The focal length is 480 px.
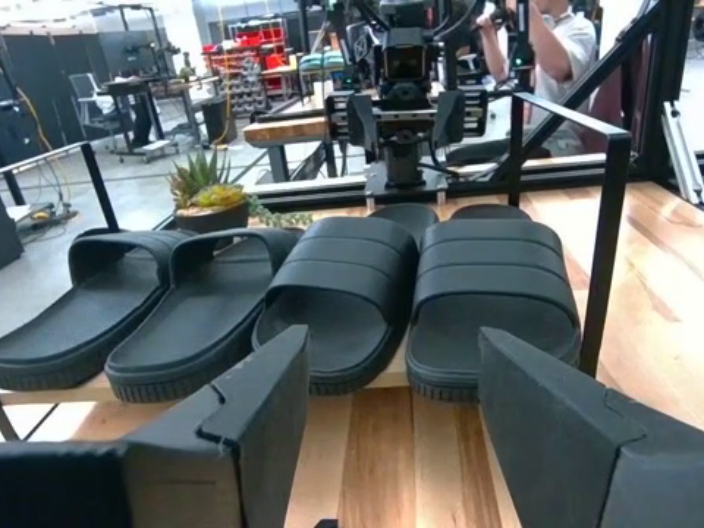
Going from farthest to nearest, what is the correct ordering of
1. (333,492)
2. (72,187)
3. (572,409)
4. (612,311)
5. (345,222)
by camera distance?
(72,187) → (612,311) → (345,222) → (333,492) → (572,409)

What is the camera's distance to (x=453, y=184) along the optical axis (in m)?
0.735

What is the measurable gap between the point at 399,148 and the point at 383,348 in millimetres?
530

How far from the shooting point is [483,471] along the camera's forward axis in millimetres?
274

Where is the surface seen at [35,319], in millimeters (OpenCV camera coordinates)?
(-242, 42, 364)

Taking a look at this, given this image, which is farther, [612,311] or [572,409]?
[612,311]

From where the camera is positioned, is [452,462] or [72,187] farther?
[72,187]

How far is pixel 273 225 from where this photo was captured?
71.9cm

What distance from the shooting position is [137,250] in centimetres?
43.9

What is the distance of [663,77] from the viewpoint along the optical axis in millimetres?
632

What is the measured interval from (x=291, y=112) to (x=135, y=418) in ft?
6.145

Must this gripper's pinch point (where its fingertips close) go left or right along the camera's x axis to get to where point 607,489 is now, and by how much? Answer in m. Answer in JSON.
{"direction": "right", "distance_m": 0.021}

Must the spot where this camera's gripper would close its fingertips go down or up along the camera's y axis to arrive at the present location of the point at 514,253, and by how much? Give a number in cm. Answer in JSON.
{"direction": "up", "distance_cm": 2.7}

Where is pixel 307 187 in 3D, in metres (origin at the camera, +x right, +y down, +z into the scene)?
(-0.079, -0.137, 0.846)

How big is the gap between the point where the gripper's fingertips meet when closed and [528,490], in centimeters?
4.0

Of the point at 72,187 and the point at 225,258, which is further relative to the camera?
the point at 72,187

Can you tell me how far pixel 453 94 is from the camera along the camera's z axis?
51.1 centimetres

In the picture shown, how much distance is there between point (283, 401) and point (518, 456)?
43 millimetres

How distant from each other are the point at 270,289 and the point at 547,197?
53.7 centimetres

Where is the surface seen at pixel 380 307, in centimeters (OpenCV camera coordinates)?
(1.6, 2.4, 26.8)

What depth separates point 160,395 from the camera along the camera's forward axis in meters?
0.286

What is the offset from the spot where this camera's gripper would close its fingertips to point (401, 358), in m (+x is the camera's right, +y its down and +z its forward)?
(0.016, 0.033, 0.158)

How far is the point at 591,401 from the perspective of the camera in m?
0.069

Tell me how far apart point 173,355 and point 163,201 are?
4256mm

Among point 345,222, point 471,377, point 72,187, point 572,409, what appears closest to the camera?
point 572,409

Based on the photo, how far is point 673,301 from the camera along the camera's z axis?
410mm

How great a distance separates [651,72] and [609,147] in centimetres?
56.6
